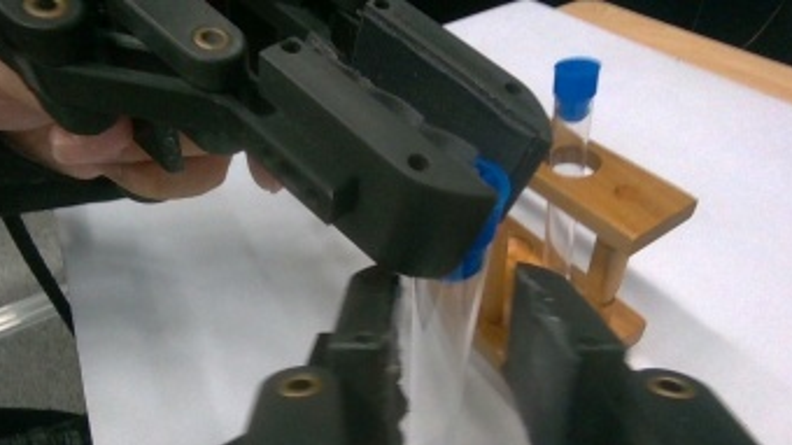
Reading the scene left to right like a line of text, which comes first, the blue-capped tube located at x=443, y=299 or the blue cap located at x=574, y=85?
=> the blue-capped tube
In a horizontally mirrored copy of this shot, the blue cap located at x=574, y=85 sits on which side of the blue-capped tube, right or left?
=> left
